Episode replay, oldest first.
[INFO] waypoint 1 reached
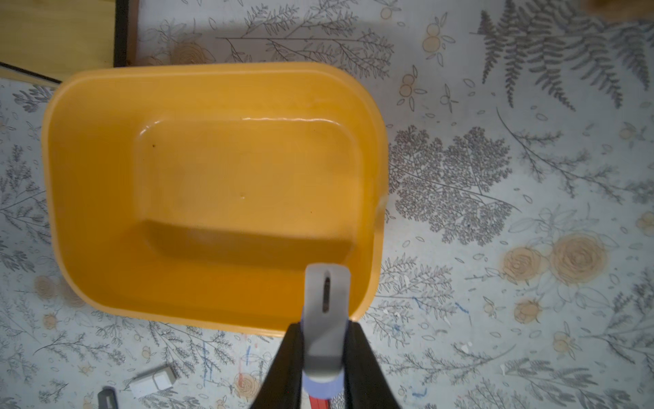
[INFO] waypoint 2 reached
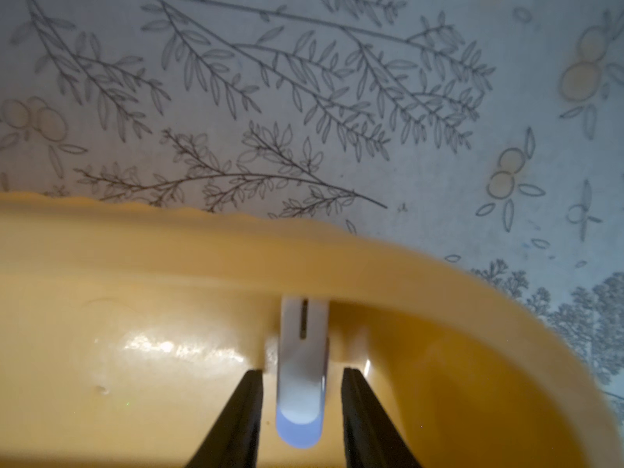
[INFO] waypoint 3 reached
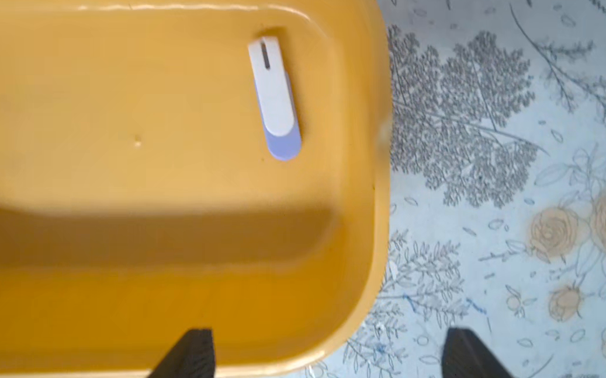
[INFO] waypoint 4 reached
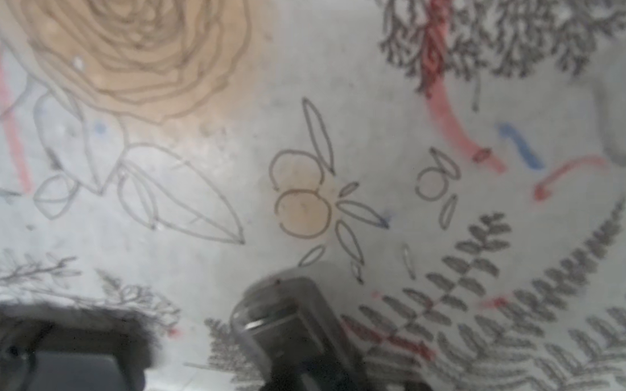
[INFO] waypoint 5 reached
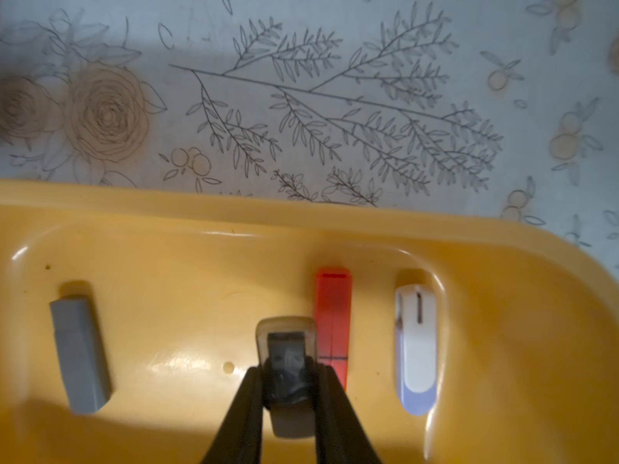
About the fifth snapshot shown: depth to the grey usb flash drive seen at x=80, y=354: 11.8 cm
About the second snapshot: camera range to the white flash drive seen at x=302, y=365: 8.6 cm
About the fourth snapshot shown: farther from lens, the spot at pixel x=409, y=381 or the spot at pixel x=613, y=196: The spot at pixel x=409, y=381
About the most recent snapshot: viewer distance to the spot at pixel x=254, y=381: 8.3 cm
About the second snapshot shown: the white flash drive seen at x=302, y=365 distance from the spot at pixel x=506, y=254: 8.5 cm
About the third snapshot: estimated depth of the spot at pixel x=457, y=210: 22.0 cm
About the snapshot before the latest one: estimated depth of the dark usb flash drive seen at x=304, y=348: 8.0 cm
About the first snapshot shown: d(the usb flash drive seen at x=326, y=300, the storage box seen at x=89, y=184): 21.8 cm
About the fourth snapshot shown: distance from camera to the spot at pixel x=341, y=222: 7.4 cm
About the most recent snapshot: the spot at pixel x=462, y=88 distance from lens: 12.5 cm
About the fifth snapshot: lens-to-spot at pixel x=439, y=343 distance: 13.5 cm
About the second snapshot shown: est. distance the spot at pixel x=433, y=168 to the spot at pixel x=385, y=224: 2.4 cm
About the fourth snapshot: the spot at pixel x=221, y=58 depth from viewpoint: 6.2 cm
